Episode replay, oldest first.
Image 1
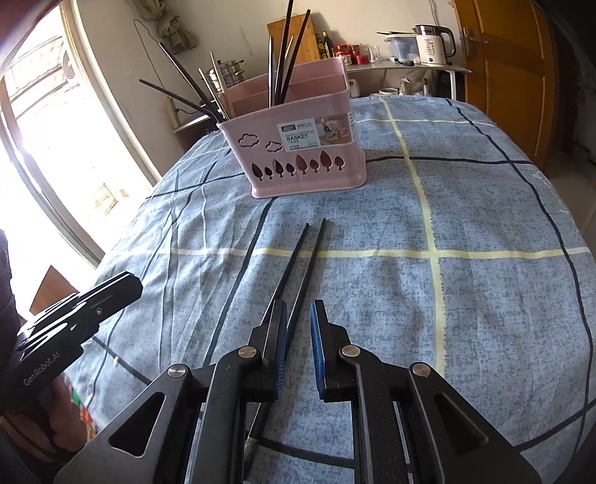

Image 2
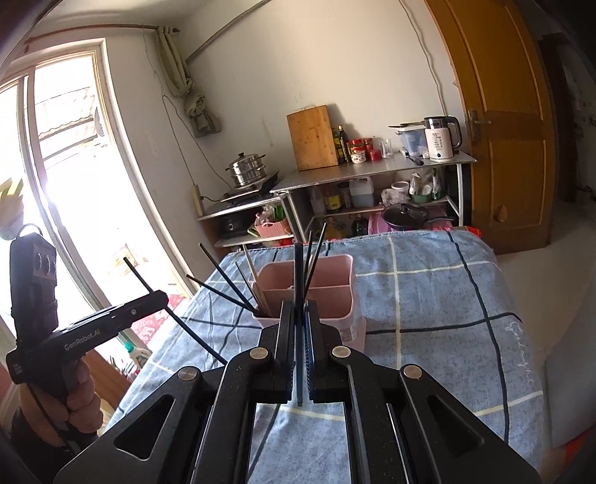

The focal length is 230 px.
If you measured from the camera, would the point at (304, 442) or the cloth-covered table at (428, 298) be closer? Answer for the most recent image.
point at (304, 442)

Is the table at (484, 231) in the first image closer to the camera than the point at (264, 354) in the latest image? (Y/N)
N

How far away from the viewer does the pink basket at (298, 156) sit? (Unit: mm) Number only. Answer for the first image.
236

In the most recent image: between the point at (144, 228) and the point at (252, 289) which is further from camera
point at (144, 228)

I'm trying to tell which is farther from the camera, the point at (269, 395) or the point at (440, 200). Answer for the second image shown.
point at (440, 200)

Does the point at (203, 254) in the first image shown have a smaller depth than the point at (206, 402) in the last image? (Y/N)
N

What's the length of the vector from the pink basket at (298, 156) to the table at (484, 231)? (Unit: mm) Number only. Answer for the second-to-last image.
204

